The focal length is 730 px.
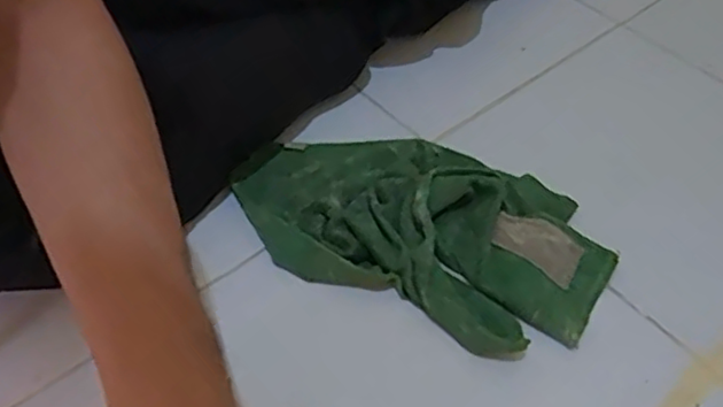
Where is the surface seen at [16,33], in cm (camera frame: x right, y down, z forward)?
(-16.1, -7.9, 34.2)

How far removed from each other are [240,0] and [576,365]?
38.0cm

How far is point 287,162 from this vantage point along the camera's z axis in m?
0.659

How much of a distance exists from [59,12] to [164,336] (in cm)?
16.1

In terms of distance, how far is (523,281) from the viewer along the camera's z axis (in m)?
0.549

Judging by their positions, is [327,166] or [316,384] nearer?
[316,384]

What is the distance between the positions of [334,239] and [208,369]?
8.88 inches

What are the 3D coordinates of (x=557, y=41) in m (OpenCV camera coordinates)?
(0.199, -0.164, 0.744)

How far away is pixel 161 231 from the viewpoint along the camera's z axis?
0.358 m

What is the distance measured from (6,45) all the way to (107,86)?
0.049m

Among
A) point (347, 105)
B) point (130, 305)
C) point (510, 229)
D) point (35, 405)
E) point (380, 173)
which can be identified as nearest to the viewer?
point (130, 305)

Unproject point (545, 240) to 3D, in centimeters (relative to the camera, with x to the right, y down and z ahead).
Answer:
(14.2, 2.9, 56.3)

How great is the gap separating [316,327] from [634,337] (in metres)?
0.236

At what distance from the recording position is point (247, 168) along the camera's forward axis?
64.1cm

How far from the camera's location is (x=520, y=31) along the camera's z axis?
2.520 ft

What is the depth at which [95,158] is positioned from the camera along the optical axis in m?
0.338

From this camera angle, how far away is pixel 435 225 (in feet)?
1.907

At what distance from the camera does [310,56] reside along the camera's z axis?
0.626m

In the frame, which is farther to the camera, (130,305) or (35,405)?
(35,405)

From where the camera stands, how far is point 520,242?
1.834 ft

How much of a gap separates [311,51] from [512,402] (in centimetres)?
32.7

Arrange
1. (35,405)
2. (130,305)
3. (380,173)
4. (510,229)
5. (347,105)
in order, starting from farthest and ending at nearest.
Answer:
1. (347,105)
2. (380,173)
3. (510,229)
4. (35,405)
5. (130,305)

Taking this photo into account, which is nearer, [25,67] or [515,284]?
[25,67]
